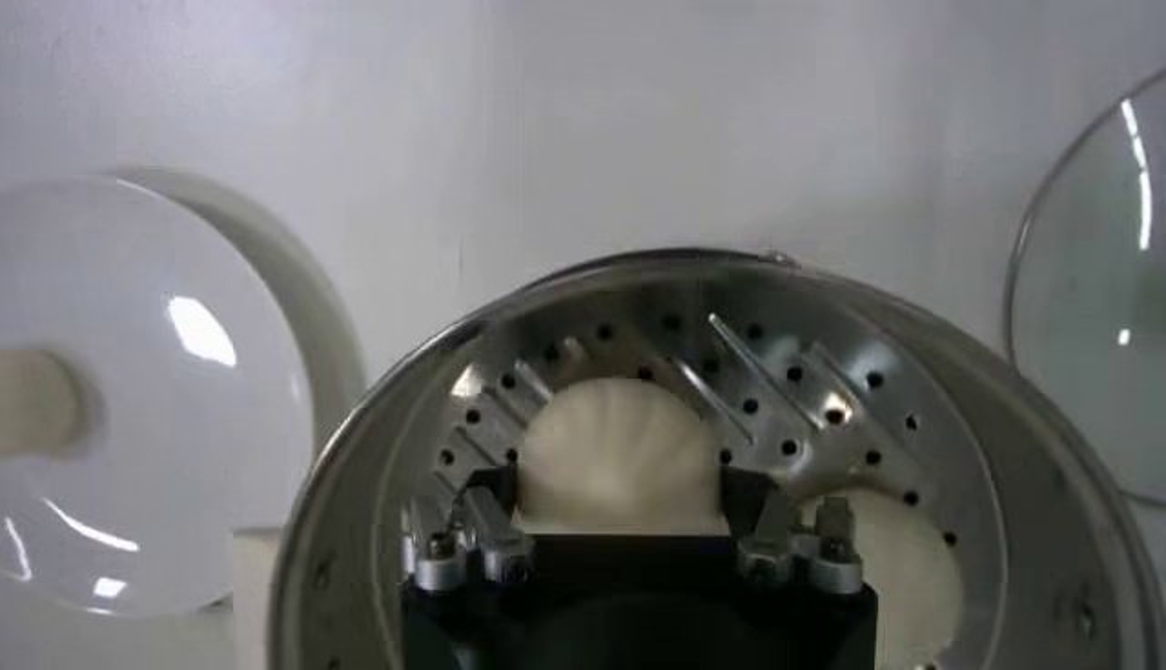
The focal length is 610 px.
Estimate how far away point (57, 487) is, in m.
0.451
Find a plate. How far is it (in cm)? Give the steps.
Location: (135, 295)
Edges: (156, 195), (156, 614)
Size in the image = 614 - 195 = 419 px
Actual size ~ 30.7 cm
Depth = focal length * actual size / size in the image = 610 * 30.7 / 419 = 44.7 cm
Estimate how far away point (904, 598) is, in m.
0.223
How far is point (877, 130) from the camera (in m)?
0.376
